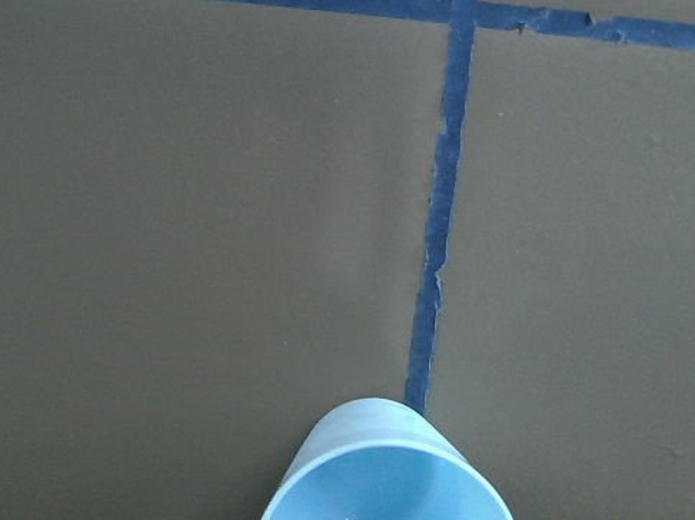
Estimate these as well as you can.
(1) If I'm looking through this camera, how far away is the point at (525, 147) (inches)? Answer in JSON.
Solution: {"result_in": 10.2}
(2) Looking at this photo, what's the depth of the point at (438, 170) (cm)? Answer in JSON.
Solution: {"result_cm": 26.0}
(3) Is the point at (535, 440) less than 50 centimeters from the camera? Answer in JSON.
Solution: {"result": true}
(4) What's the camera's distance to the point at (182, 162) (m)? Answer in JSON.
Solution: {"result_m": 0.258}
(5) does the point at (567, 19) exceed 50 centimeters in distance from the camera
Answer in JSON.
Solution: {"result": false}
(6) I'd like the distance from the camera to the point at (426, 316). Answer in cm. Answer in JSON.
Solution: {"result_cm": 26.4}
